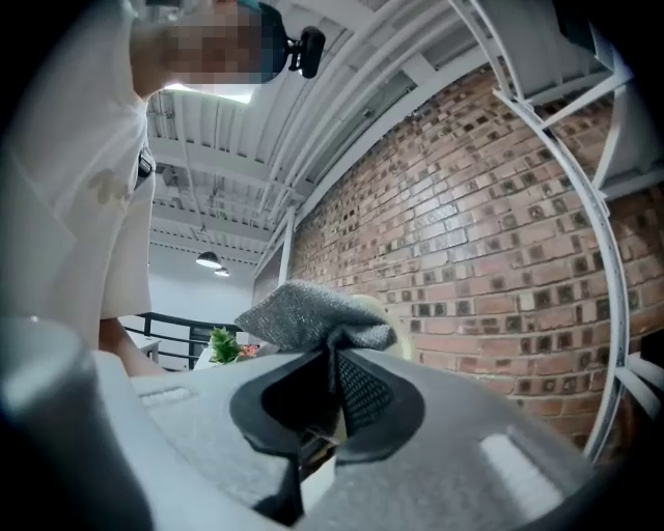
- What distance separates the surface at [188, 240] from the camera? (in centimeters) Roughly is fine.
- 358cm
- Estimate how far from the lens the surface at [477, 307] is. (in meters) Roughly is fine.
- 0.37m
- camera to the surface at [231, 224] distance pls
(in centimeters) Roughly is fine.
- 314cm
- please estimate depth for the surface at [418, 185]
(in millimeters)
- 633mm
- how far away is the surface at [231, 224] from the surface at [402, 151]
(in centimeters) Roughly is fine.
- 364cm
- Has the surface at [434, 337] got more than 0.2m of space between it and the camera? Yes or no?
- Yes
